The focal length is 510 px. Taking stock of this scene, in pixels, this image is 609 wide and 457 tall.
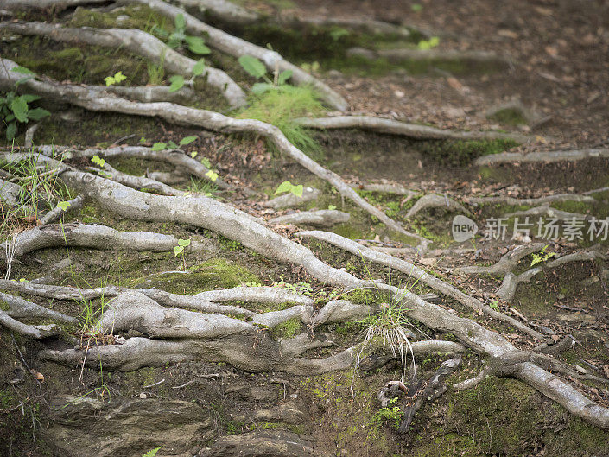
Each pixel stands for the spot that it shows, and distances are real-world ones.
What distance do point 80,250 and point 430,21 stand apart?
7.65 m

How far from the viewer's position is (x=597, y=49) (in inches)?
350

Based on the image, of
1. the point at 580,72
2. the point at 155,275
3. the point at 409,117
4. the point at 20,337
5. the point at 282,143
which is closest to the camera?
the point at 20,337

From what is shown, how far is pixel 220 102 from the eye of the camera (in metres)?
6.33

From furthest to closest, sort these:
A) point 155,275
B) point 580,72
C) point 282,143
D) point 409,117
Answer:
point 580,72 > point 409,117 > point 282,143 > point 155,275

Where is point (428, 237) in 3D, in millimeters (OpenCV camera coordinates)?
(1316, 92, 5505)

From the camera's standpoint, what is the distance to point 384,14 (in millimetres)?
9402

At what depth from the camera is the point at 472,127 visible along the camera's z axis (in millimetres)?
6951

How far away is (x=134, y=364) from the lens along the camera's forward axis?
12.2 feet

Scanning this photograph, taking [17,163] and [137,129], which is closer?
[17,163]

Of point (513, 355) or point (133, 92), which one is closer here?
point (513, 355)

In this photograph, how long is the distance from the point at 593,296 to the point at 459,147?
242 centimetres

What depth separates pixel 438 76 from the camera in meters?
8.19

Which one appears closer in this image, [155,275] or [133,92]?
[155,275]

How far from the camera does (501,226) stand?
5.71 meters

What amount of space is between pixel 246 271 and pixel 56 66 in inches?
144

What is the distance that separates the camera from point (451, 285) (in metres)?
4.59

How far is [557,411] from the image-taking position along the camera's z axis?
12.5 ft

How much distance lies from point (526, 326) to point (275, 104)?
3663 mm

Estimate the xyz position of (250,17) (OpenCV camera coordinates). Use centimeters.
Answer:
(-80, -308, 751)

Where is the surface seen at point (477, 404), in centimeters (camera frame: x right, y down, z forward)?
(132, 135, 396)

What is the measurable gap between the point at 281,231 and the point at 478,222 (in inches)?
93.1

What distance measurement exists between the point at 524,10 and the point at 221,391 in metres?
9.48
